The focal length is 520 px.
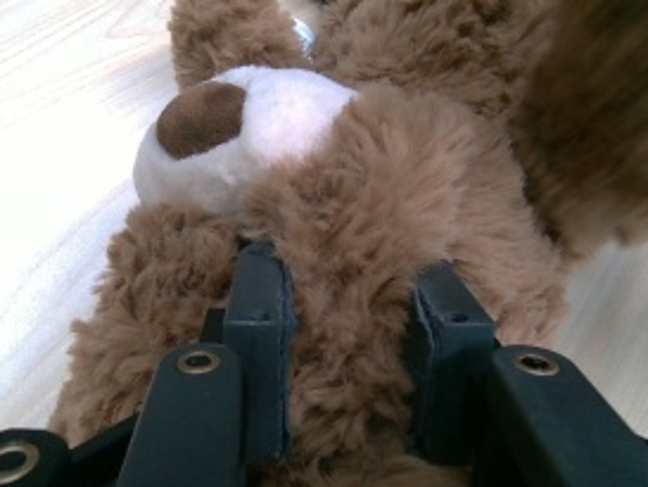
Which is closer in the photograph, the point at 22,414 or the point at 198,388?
the point at 198,388

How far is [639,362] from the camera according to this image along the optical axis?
9.50 inches

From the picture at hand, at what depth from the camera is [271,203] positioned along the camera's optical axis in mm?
107

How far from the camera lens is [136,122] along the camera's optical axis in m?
0.209

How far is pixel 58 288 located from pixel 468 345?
5.77 inches

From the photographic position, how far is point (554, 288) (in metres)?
0.122

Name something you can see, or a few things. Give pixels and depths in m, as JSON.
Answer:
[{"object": "white muzzle", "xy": [264, 129], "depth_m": 0.113}]

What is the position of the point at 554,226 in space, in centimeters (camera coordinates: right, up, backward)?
(5.9, 0.4, -13.7)

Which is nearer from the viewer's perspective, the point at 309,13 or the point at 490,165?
the point at 490,165

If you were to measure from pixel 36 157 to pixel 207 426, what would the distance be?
170mm

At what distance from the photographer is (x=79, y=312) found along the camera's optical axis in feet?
0.561

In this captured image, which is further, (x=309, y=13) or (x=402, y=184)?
(x=309, y=13)

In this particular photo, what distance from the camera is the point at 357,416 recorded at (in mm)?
86

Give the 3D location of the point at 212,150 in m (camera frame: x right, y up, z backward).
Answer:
(-0.026, 0.022, -0.120)

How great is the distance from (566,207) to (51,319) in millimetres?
160

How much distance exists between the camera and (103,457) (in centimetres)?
6.6

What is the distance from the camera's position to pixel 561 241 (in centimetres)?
13.6

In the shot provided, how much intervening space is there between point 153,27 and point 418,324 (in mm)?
207
